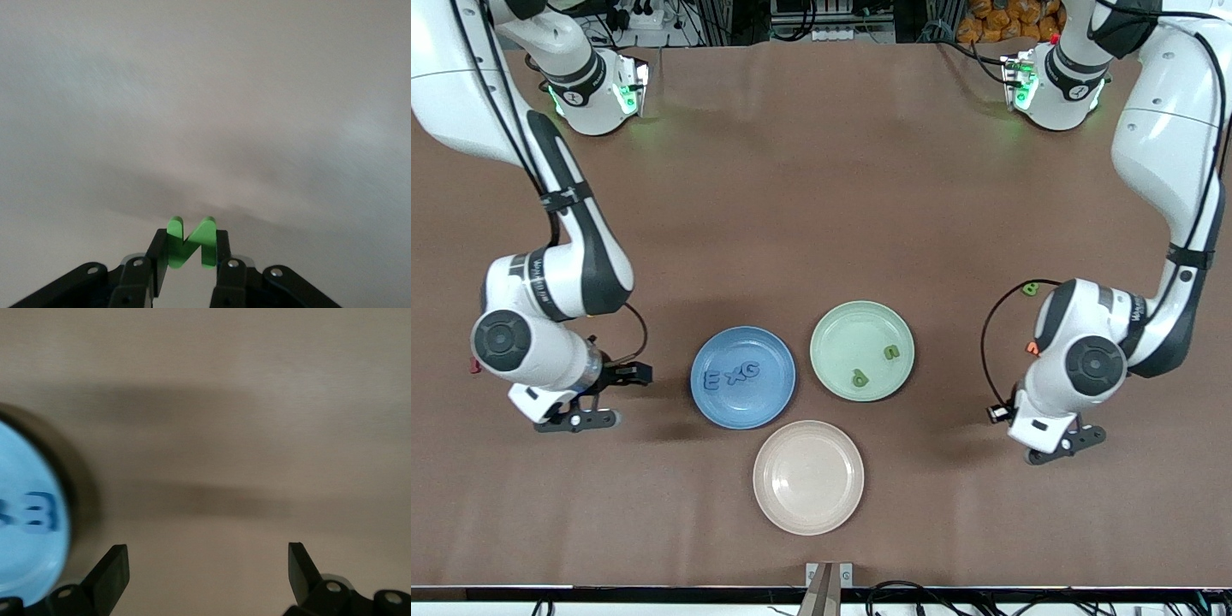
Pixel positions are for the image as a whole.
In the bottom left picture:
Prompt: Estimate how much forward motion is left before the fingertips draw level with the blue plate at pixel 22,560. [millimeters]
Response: 81 millimeters.

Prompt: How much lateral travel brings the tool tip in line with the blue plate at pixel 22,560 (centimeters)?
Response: Left 17.7 centimeters.

